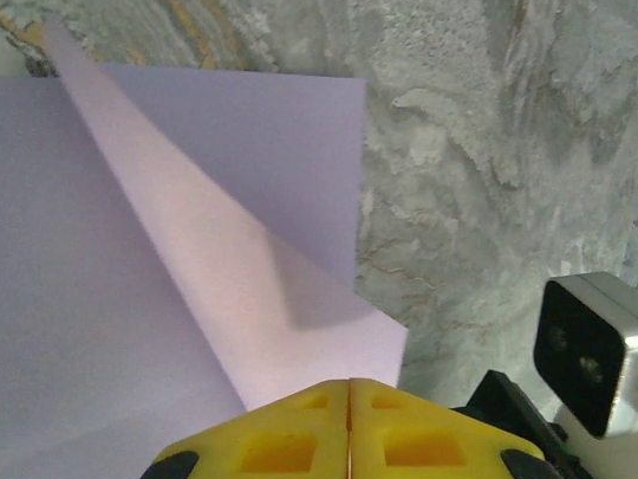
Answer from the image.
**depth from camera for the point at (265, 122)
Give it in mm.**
Around 112 millimeters

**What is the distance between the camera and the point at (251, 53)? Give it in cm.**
Around 10.6 centimeters

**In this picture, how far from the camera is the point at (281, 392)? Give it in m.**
Around 0.136 meters

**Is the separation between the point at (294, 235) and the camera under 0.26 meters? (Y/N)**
Y

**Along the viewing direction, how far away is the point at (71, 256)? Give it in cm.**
Around 8.8 centimeters

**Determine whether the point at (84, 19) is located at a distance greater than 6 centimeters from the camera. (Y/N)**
Y

